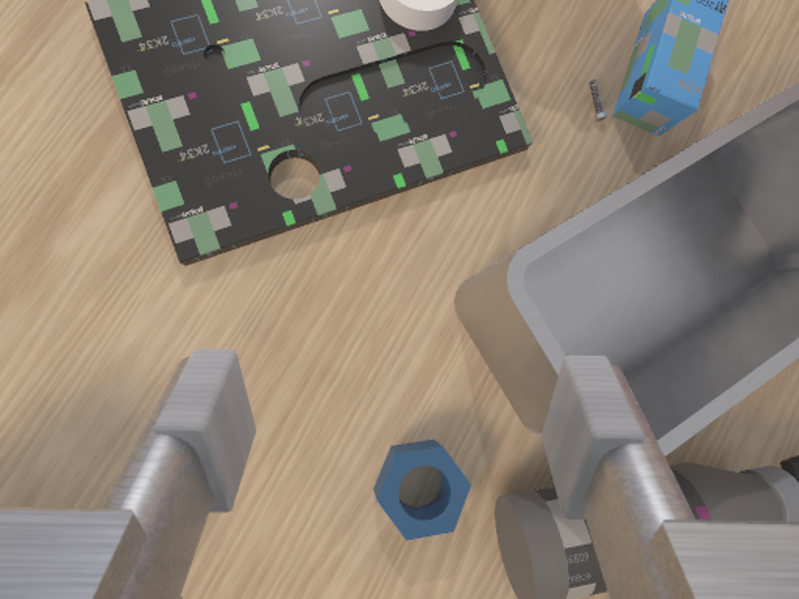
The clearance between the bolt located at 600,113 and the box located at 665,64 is 0.6cm.
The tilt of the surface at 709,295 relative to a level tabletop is 0°.
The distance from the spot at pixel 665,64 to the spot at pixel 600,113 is 3.7cm.
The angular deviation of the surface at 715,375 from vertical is 0°.
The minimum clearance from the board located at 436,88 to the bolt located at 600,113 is 4.5cm.
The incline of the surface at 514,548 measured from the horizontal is 90°.
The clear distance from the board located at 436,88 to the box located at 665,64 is 5.7cm.
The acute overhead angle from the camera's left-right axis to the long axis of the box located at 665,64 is 70°.
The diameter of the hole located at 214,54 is 1.0cm.
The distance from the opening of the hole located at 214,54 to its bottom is 0.3cm.
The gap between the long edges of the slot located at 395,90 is 3.6cm.
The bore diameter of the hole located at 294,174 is 2.5cm.
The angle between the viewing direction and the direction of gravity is 10°.
